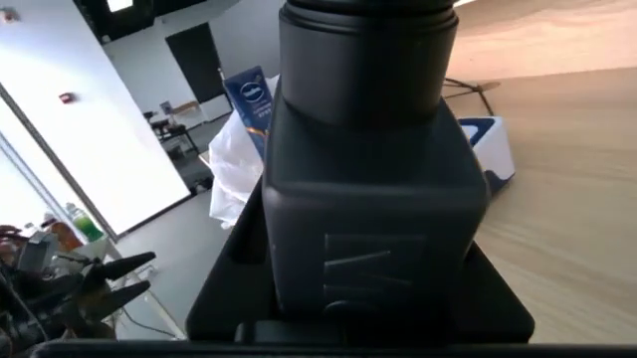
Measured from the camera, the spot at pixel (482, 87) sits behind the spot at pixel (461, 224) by 0.508 m.
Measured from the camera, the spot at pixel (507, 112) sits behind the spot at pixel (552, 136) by 0.102 m.
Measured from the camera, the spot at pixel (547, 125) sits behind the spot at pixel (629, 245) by 0.156 m.
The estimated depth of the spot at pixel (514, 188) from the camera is 0.293 m.
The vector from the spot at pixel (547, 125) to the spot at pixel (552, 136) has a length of 0.028 m.
